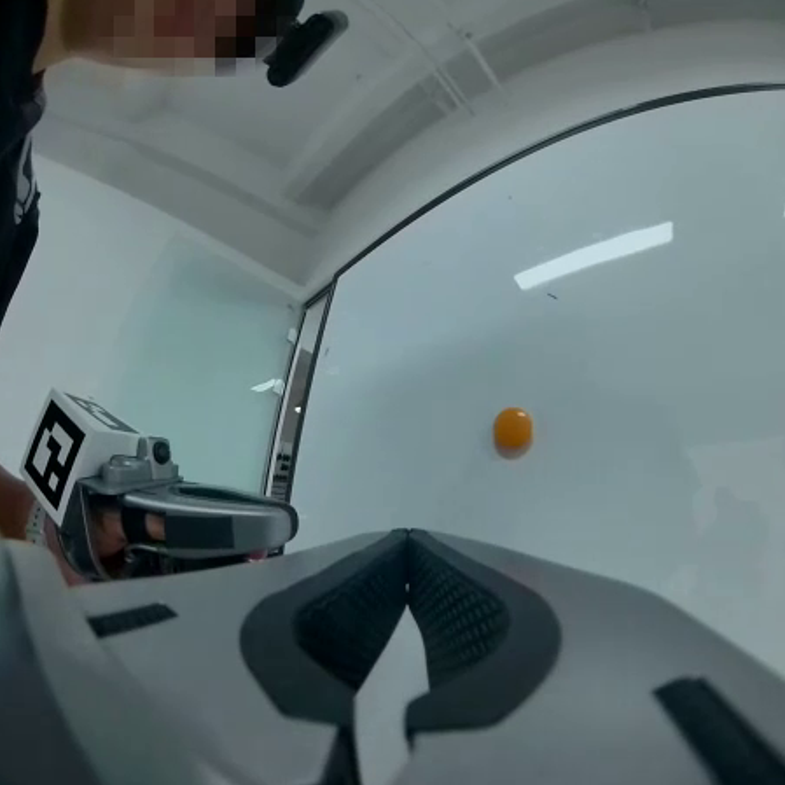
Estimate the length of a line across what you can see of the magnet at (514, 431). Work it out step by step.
Real span ≈ 3.8 cm
Edge pixels: (514, 408), (514, 457)
Span in the image = 457 - 408 = 49 px
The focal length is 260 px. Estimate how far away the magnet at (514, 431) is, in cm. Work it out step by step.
Depth = focal length · real span / span in the image = 260 · 3.8 / 49 = 20.2 cm
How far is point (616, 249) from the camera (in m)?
0.173
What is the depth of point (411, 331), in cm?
32.4
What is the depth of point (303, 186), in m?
1.788
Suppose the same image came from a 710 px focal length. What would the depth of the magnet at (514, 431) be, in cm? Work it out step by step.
Depth = focal length · real span / span in the image = 710 · 3.8 / 49 = 55.1 cm
